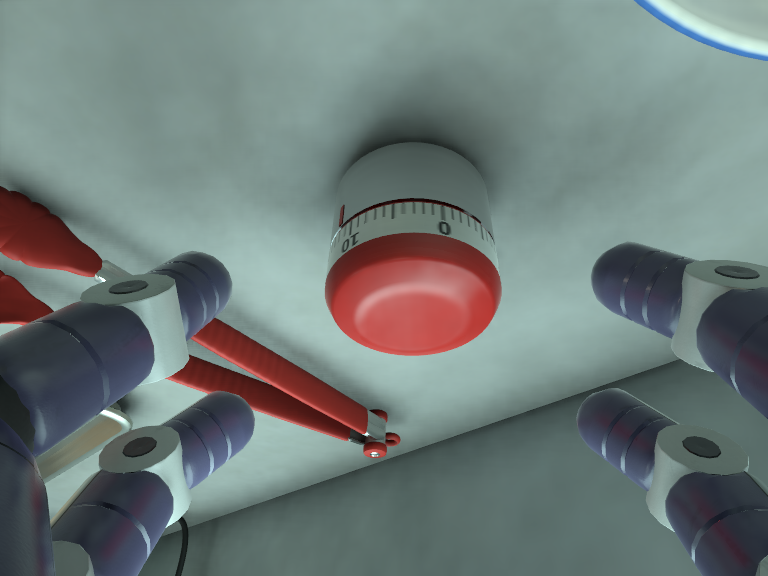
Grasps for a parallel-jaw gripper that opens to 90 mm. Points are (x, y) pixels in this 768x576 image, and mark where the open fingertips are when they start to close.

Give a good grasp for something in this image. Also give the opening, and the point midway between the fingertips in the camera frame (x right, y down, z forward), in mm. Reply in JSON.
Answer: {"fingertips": [[300, 250], [526, 246]], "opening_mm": 83, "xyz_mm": [10, -15, 194]}

